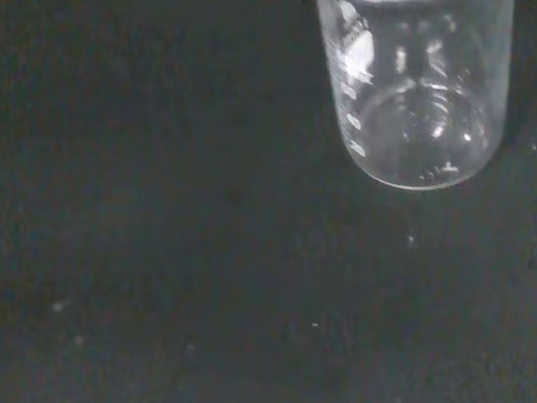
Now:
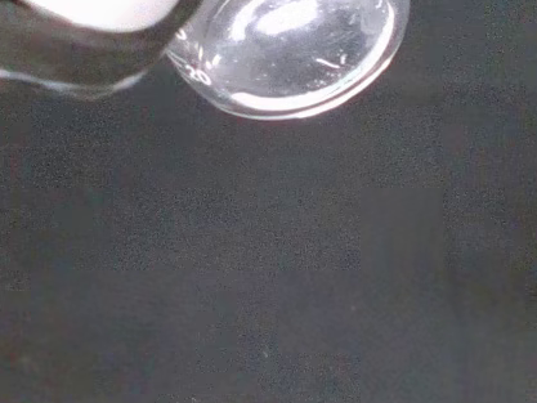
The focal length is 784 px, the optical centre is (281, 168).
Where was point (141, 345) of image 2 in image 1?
[225, 267]
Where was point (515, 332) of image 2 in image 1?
out of view
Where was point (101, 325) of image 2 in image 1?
[163, 247]
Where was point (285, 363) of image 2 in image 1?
[446, 257]
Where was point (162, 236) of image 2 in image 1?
[229, 109]
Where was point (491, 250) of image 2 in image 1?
out of view
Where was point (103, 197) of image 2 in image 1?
[139, 74]
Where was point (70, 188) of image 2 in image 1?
[92, 71]
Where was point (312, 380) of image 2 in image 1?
[495, 275]
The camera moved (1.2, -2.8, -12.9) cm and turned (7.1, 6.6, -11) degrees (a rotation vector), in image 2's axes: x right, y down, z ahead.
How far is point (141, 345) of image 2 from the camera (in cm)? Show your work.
Match in image 1: (225, 267)
Lens distortion: small
Corrected for the turn = (225, 267) rotated by (-7.1, -6.6, 11) degrees = (103, 348)
Disparity in x = 103 - 141 = -38 px
Pixels from centre = 103 - 281 = -178 px
Depth = (focal length * move right - pixels from centre * move ahead) / disparity = (784 * 1.2 - (-178) * (-12.9)) / (-38) = (940.8 - 2296.2) / (-38) = -1355.4 / (-38) = 35.7 cm
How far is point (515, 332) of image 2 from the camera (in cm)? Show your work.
Match in image 1: out of view, so can't triangulate
Depth ≈ 37.2 cm
